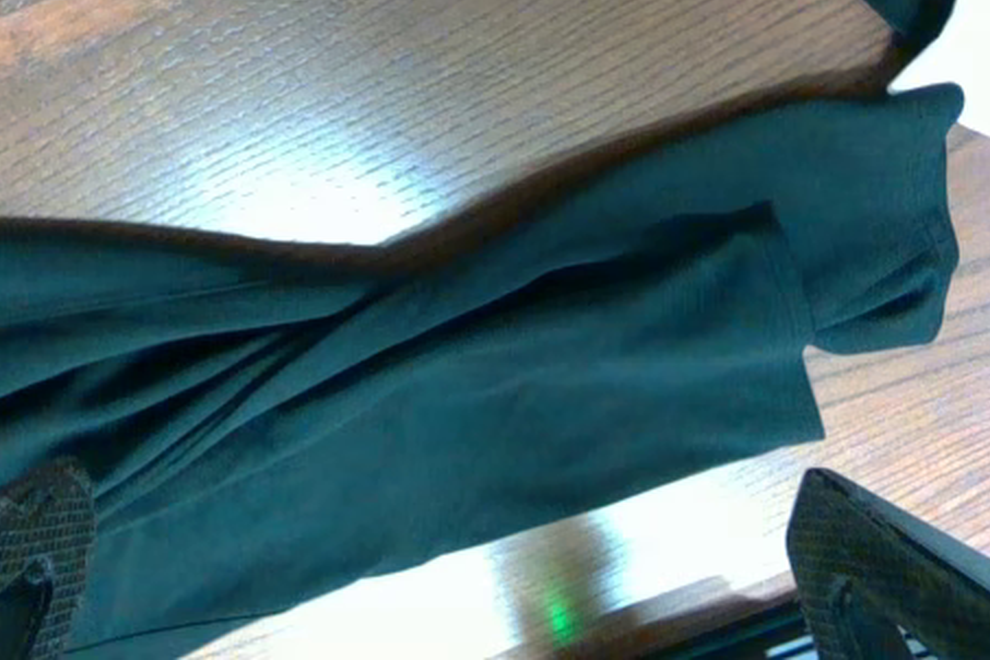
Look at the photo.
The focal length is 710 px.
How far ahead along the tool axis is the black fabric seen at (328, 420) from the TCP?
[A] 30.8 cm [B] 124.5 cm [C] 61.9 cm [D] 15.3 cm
[D]
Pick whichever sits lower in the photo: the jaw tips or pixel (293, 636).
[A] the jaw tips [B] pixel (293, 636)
[B]
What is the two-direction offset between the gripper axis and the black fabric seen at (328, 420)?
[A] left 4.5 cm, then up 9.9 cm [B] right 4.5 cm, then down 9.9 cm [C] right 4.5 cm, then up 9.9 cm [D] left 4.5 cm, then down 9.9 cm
[D]
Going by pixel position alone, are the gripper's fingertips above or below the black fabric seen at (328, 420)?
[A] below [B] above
[A]
